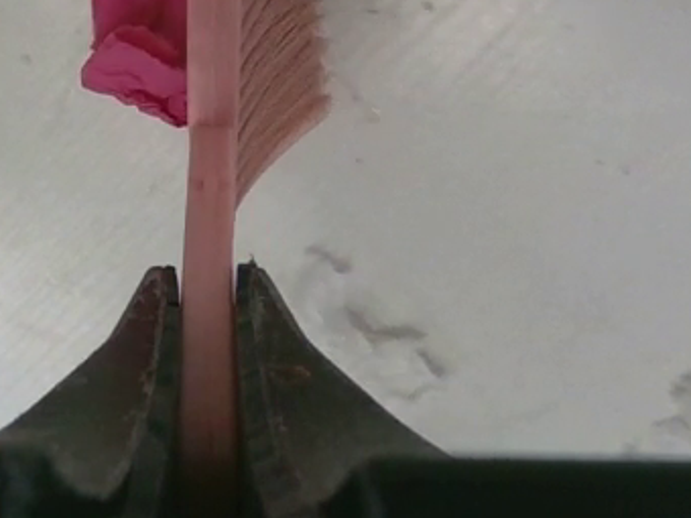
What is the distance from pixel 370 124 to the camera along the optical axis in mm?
285

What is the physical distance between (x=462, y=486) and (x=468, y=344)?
29.9 cm

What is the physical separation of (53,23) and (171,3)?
0.145 feet

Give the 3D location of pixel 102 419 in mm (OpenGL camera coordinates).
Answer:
(-23, -15, -81)

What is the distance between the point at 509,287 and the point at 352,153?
0.245ft

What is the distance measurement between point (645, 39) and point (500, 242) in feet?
0.261

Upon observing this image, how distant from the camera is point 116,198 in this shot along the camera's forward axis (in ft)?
0.983

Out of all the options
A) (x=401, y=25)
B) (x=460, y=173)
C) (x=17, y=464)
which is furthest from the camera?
(x=460, y=173)

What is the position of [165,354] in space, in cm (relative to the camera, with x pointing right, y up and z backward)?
(-2.1, -1.1, -9.9)

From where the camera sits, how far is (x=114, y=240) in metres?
0.309

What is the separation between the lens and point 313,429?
0.081 metres

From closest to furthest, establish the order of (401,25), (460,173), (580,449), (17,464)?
(17,464)
(401,25)
(460,173)
(580,449)

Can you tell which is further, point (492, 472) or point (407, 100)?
point (407, 100)

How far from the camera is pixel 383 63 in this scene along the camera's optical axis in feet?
0.899

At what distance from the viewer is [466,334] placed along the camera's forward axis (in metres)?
0.329

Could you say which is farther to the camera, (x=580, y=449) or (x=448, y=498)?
(x=580, y=449)

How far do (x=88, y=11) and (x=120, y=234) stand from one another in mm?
82

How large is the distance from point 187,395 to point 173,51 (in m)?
0.178

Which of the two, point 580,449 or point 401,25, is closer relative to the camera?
point 401,25

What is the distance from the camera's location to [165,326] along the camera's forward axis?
109 millimetres

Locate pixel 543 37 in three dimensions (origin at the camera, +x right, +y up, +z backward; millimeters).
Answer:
(59, 67, -270)

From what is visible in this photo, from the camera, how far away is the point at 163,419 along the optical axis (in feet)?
0.275

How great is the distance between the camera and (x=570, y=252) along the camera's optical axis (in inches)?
12.21
